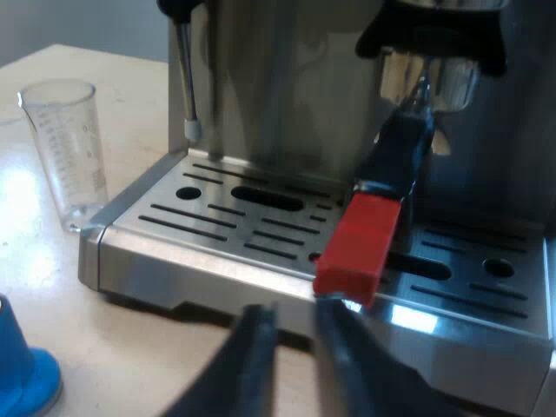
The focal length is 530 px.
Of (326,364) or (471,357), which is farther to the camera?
(471,357)

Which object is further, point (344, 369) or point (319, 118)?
point (319, 118)

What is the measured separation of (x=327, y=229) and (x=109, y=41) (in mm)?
659

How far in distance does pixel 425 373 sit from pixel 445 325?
33 mm

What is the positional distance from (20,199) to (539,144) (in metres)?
0.426

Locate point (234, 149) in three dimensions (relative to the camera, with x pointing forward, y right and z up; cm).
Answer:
(43.3, -4.2, 5.6)

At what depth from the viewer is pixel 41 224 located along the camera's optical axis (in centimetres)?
45.1

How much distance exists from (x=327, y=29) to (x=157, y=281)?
0.202 m

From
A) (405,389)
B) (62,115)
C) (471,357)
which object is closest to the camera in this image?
(405,389)

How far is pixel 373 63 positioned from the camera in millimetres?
359

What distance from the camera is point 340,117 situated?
1.266ft

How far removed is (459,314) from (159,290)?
0.617 ft

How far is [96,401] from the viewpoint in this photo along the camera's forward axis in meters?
0.315

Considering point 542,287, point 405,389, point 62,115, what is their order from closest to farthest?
point 405,389 < point 542,287 < point 62,115

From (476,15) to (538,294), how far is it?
6.62 inches

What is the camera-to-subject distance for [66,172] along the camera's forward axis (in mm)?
410

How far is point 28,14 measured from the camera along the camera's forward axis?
94.0cm

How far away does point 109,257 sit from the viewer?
1.160 feet

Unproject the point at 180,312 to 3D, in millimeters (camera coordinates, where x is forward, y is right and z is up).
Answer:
(376, -75, -67)

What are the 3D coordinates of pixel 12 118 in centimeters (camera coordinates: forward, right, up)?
(60.9, -31.1, 11.3)

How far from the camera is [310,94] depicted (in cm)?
38.5

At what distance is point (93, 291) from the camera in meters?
0.389

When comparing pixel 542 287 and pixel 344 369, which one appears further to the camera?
pixel 542 287
